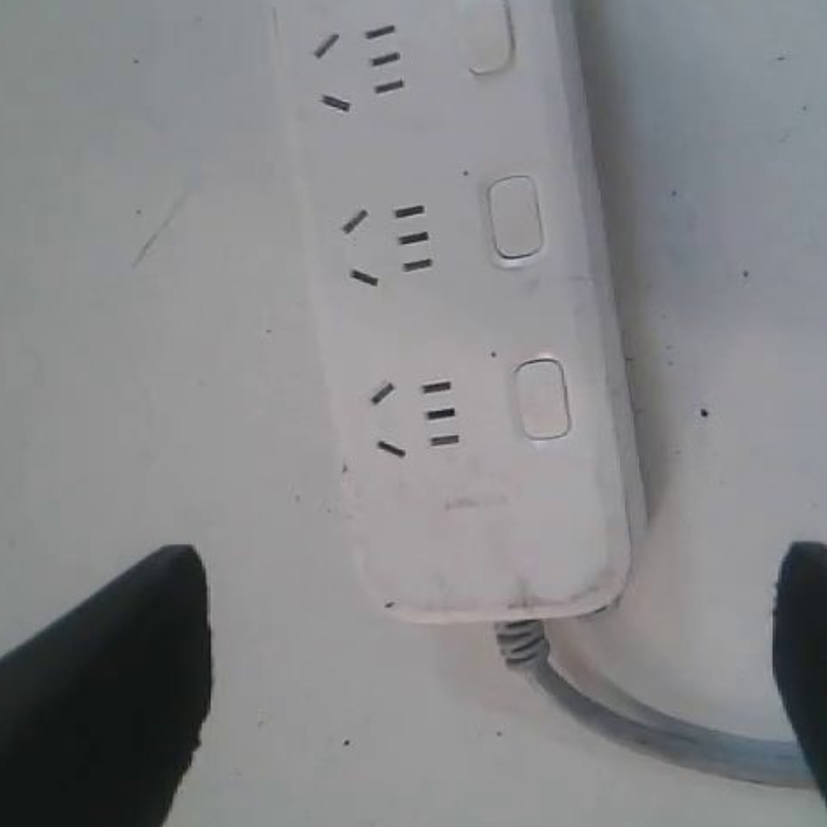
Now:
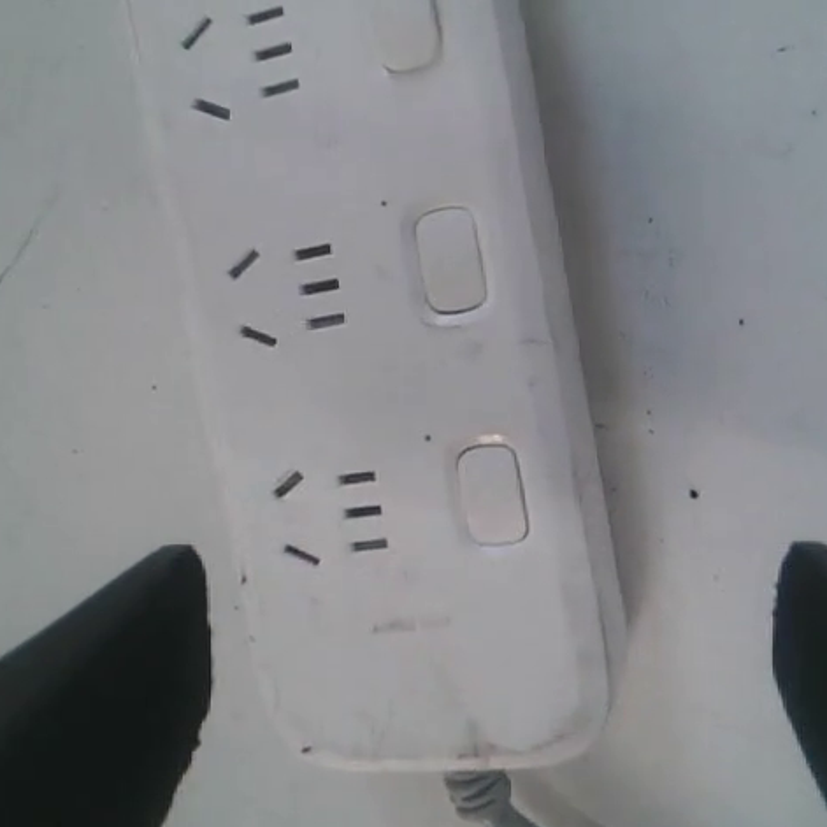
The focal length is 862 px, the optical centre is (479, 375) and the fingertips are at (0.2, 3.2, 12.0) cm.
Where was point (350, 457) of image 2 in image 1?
[431, 369]
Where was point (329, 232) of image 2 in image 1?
[421, 196]
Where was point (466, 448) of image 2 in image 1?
[523, 363]
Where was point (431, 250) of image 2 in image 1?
[500, 209]
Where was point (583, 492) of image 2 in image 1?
[614, 398]
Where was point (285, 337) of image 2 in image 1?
[384, 278]
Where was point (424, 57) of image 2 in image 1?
[500, 61]
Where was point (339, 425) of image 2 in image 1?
[424, 344]
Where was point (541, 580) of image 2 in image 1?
[579, 465]
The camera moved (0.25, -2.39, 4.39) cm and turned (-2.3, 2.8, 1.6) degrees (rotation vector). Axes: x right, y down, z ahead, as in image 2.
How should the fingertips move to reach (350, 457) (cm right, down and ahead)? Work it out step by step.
In image 1: (431, 369)
Lens distortion: small
Corrected for the turn = (431, 369) rotated by (2.3, -2.8, -1.6) degrees = (388, 336)
Parallax in y = 336 - 457 = -121 px
Pixels from centre = 336 - 375 = -39 px
Depth = (focal length * move down - pixels from centre * move ahead) / parallax = (862 * (-2.39) - (-39) * 4.39) / (-121) = (-2060.18 - (-171.21)) / (-121) = -1888.97 / (-121) = 15.6 cm
Right of the camera = (x - centre x) * depth / focal length = (350 - 479) * 15.6 / 862 = -2.3 cm
Down from the camera = (y - centre y) * depth / focal length = (457 - 375) * 15.6 / 862 = 1.5 cm
From the fingertips = (right, down, depth) - fingertips = (-2.3, 1.5, 15.6) - (0.2, 3.2, 12.0) = (-2.5, -1.7, 3.6) cm
If I closed now, would that point be between the fingertips? no
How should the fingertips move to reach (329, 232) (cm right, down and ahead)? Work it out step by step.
In image 1: (421, 196)
Lens distortion: small
Corrected for the turn = (421, 196) rotated by (2.3, -2.8, -1.6) degrees = (372, 161)
Parallax in y = 161 - 232 = -71 px
Pixels from centre = 161 - 375 = -214 px
Depth = (focal length * move down - pixels from centre * move ahead) / parallax = (862 * (-2.39) - (-214) * 4.39) / (-71) = (-2060.18 - (-939.46)) / (-71) = -1120.72 / (-71) = 15.8 cm
Right of the camera = (x - centre x) * depth / focal length = (329 - 479) * 15.8 / 862 = -2.7 cm
Down from the camera = (y - centre y) * depth / focal length = (232 - 375) * 15.8 / 862 = -2.6 cm
From the fingertips = (right, down, depth) - fingertips = (-2.7, -2.6, 15.8) - (0.2, 3.2, 12.0) = (-2.9, -5.8, 3.8) cm
If I closed now, would that point be between the fingertips? no
